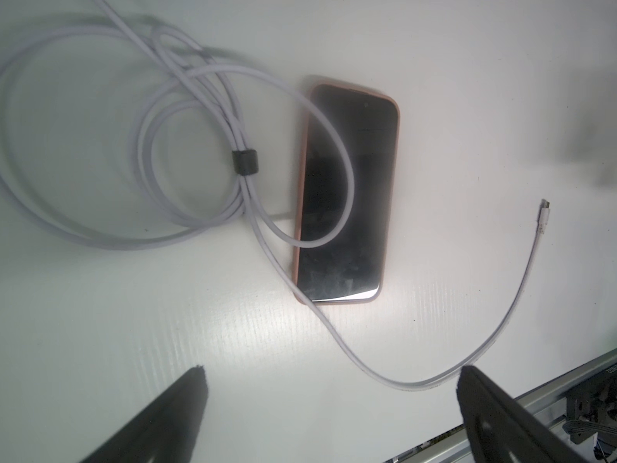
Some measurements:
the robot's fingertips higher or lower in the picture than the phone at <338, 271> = lower
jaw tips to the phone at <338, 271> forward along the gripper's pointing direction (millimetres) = 100
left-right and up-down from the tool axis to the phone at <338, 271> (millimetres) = right: 5, down: 28
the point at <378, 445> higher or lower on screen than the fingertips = lower
